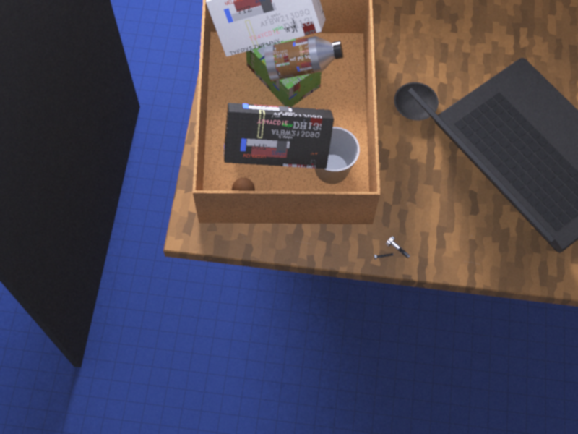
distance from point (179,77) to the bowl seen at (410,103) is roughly 4.2ft
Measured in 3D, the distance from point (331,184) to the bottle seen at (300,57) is 0.7ft.
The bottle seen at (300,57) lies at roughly 4.8ft from the camera.
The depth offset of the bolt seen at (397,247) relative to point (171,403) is -2.7ft.
